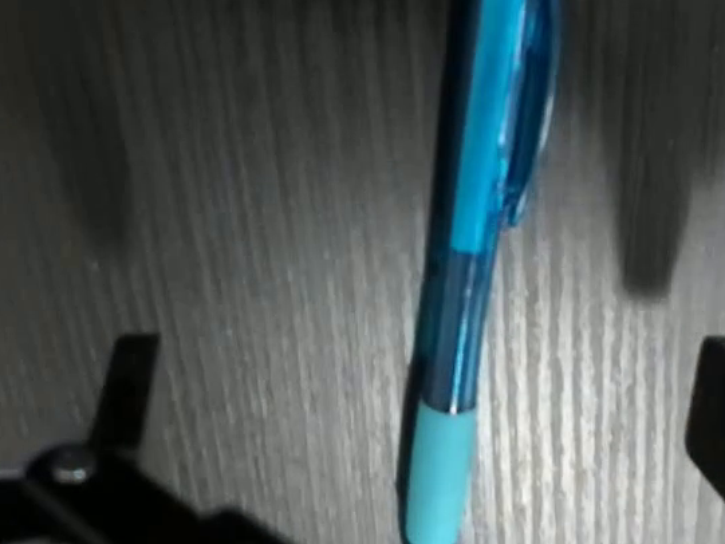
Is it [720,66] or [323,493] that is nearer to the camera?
[720,66]

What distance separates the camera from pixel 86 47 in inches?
6.16

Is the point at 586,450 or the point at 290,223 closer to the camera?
the point at 290,223

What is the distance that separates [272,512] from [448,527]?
0.036 m

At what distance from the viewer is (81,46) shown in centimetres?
15.6

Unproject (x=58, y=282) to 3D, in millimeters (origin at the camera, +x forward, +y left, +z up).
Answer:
(176, 56, -2)

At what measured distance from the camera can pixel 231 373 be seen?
0.188 metres

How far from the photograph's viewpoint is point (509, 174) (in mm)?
170

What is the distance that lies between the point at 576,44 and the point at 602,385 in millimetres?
67

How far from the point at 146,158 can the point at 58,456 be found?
6.8cm

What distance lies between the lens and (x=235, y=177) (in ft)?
0.555

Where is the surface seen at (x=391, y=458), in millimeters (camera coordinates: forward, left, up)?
(199, -5, -37)

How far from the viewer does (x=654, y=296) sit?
185 millimetres

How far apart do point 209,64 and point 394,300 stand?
5.5 cm

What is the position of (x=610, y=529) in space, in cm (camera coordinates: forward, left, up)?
(21.1, -5.0, -5.3)

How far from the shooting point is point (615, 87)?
166 mm

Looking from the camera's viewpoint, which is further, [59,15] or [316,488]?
[316,488]

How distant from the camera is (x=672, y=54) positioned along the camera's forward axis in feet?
0.539

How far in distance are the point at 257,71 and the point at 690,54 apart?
0.069m

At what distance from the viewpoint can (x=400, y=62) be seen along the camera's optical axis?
162 millimetres

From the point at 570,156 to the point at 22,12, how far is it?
0.308 feet
